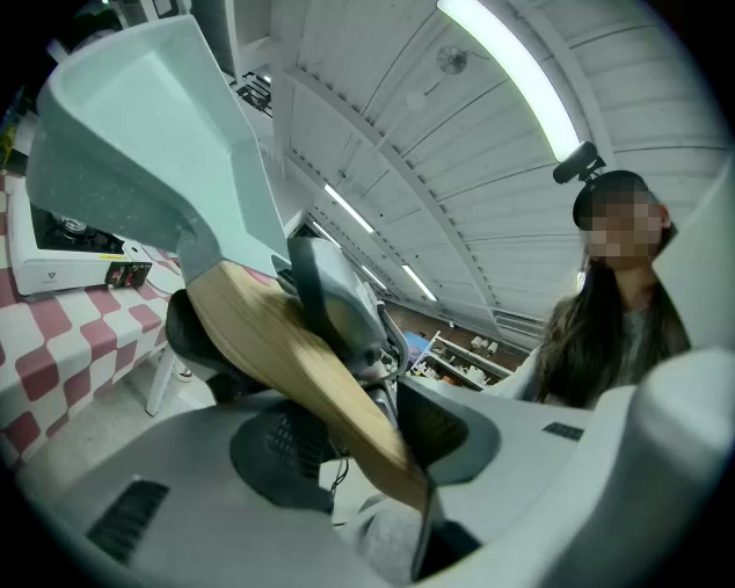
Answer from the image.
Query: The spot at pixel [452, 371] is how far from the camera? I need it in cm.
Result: 302 cm
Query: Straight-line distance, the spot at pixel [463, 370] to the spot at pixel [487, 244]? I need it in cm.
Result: 233 cm
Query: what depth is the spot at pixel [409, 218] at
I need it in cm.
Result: 271 cm
